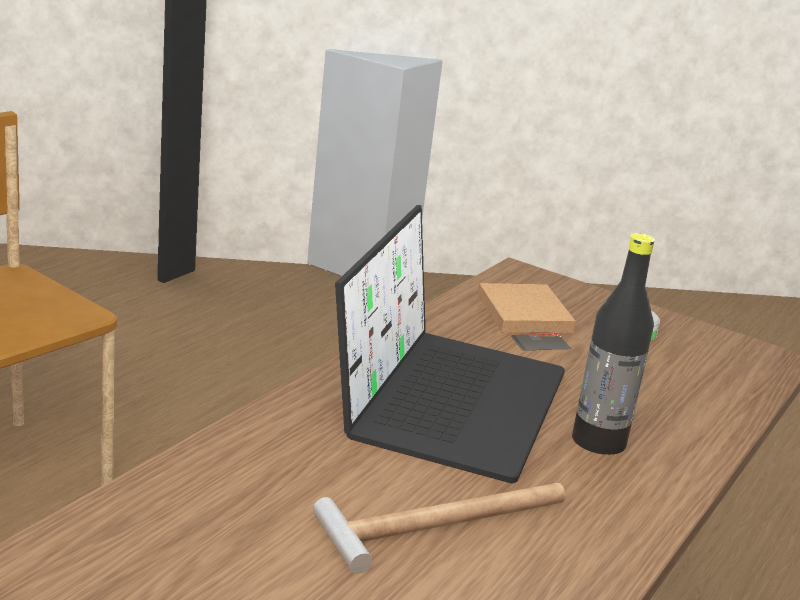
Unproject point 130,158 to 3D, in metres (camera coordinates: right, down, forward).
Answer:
(-0.958, -0.503, 3.990)

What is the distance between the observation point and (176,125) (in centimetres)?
371.7

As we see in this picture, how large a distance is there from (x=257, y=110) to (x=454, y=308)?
7.375 ft

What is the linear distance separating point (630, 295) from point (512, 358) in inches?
12.75

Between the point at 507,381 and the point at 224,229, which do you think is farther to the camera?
the point at 224,229

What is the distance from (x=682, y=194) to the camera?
13.945 feet

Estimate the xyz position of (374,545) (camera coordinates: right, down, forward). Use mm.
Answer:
(-29, 280, 1279)

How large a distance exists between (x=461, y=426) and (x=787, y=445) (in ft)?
7.077

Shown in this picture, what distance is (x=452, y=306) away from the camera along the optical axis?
191.1 centimetres

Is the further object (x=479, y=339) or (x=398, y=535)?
(x=479, y=339)

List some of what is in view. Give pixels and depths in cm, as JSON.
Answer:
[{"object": "bottle", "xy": [617, 358], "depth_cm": 146.2}, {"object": "box", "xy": [525, 308], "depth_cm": 187.9}]

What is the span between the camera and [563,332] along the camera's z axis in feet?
6.108

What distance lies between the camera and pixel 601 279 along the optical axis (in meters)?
4.368

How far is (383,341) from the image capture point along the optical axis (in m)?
1.577

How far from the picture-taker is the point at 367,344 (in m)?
1.513

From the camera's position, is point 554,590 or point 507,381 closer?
point 554,590

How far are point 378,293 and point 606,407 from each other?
343 mm

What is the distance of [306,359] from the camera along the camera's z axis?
3521mm
